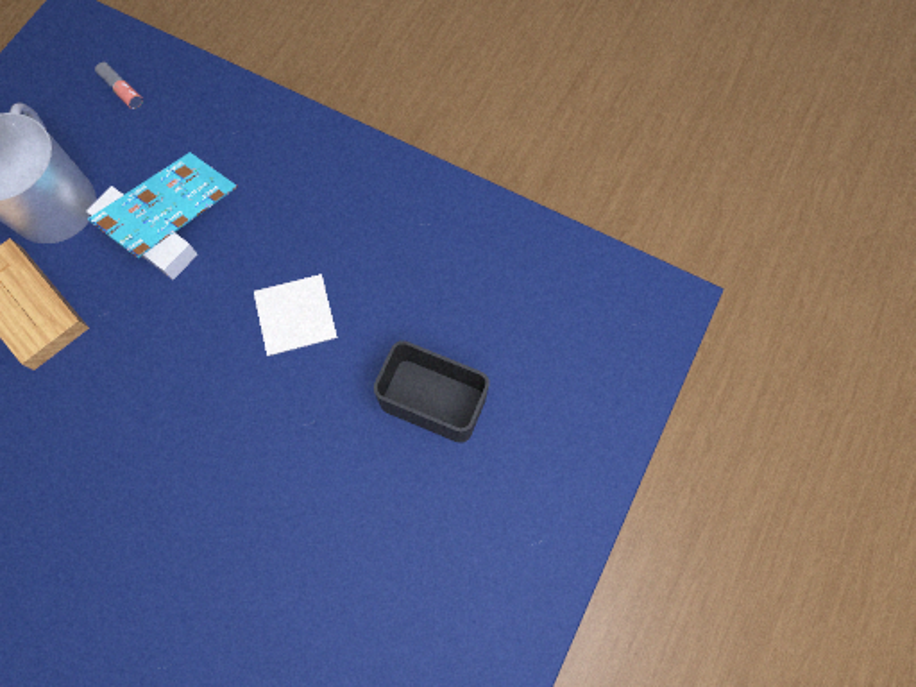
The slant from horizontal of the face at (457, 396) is 0 degrees.
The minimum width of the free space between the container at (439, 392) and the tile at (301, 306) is 3 inches.
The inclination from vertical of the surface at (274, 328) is 90 degrees.
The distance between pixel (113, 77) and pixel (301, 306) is 14 inches.
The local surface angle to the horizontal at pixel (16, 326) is 0 degrees.
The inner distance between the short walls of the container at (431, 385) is 4 inches.
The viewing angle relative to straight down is 18 degrees.
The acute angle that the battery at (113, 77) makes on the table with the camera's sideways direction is 45 degrees.
